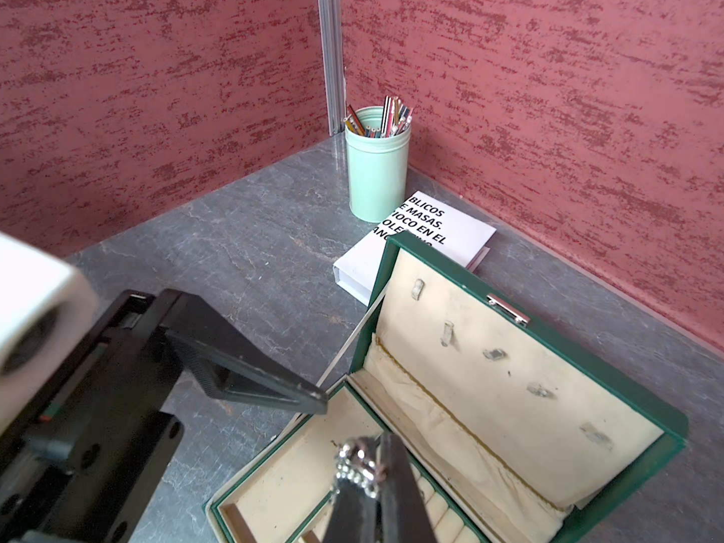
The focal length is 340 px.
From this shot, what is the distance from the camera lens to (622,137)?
1.412 ft

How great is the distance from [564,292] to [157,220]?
709 mm

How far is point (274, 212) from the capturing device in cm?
64.3

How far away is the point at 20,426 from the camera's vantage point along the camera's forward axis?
124mm

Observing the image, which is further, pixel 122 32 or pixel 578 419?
pixel 122 32

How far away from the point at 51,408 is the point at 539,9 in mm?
588

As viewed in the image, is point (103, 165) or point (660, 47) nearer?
point (660, 47)

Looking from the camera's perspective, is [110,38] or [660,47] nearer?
[660,47]

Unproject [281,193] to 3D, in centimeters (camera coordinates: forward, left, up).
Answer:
(67.8, 16.0, 14.6)

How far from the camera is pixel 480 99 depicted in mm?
555

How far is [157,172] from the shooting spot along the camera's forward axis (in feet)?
2.168

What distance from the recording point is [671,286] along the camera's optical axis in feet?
1.556

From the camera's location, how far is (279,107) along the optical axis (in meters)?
0.755

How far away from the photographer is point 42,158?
537 millimetres

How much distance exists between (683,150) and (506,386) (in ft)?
1.214

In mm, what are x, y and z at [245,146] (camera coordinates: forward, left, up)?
(750, 256, 260)

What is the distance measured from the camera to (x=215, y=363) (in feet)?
0.563

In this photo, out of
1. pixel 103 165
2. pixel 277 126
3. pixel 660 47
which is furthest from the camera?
pixel 277 126

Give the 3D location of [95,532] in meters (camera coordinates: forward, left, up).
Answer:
(0.142, 0.107, -0.098)

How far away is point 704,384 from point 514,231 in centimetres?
32.3

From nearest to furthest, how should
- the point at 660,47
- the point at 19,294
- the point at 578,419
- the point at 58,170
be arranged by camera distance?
1. the point at 19,294
2. the point at 578,419
3. the point at 660,47
4. the point at 58,170

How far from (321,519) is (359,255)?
31.0 centimetres

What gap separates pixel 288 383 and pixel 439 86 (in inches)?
23.73
